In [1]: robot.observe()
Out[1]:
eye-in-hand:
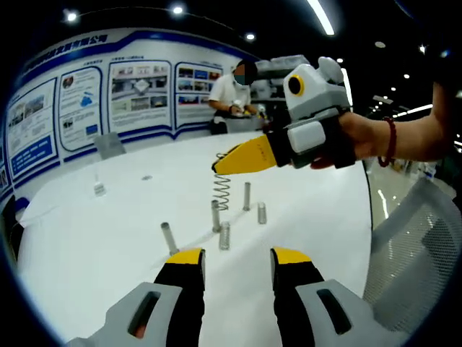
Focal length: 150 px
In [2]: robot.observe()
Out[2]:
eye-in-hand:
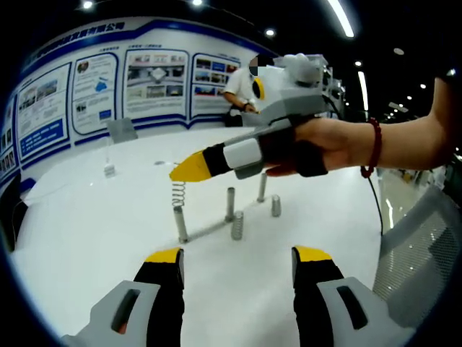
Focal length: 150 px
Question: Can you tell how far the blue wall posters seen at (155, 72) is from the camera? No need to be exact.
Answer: about 1528 mm

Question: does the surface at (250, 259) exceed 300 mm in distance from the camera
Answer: no

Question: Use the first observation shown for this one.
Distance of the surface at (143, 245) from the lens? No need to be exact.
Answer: about 200 mm

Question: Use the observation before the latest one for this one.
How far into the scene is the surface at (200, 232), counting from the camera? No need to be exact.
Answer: about 245 mm

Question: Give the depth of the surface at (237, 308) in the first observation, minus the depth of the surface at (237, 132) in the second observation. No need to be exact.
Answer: -972 mm

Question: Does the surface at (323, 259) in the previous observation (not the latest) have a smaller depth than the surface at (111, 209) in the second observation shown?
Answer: yes

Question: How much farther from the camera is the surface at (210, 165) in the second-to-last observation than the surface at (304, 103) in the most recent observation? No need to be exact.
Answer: 447 mm

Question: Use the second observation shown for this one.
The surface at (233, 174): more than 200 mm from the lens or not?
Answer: yes

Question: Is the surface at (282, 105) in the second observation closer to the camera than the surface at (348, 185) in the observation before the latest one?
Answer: yes

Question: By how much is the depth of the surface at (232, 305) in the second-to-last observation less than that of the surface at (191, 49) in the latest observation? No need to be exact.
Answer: 1526 mm

